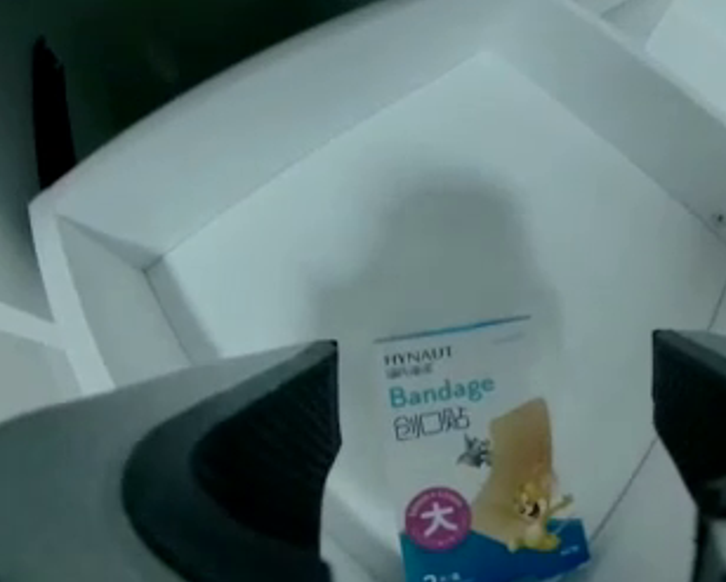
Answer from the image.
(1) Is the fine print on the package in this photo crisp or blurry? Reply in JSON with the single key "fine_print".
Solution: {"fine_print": "blurry"}
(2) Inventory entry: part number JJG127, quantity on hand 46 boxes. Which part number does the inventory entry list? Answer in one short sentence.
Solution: The inventory entry lists part number JJG127.
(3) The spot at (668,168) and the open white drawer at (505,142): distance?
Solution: 12.9 cm.
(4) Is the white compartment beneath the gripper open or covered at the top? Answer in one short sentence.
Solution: The white compartment is open at the top.
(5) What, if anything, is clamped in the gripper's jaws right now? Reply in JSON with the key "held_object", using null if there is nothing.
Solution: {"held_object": null}
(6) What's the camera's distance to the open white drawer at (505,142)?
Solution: 21.8 cm.
